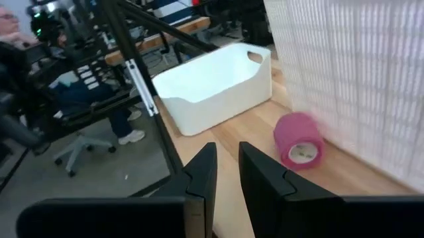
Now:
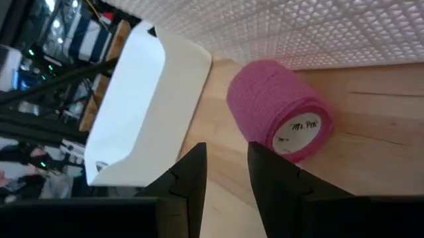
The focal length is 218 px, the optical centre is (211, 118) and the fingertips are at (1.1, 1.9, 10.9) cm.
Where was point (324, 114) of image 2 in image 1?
[320, 149]
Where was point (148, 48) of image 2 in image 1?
[237, 62]
